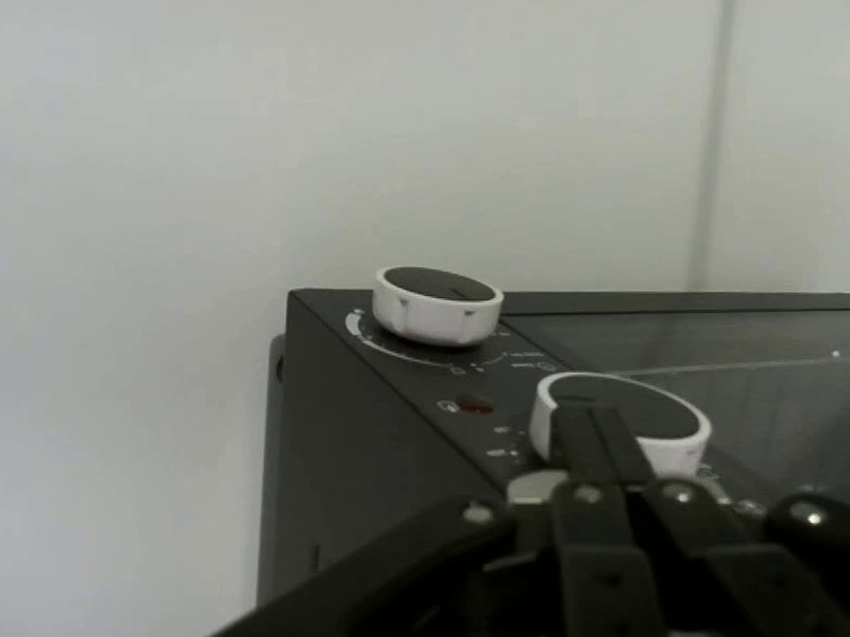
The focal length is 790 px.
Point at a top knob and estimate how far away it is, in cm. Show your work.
Position in the image: (438, 308)
Opposite edges: (372, 294), (498, 320)
Size in pixels = sqrt((498 - 372)^2 + (320 - 294)^2) = 129 px
True size ≈ 4.0 cm
Distance = focal length * true size / size in pixels = 790 * 4.0 / 129 = 24.5 cm
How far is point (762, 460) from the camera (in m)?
0.220
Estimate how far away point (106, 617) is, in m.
0.291
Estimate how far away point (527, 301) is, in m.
0.314
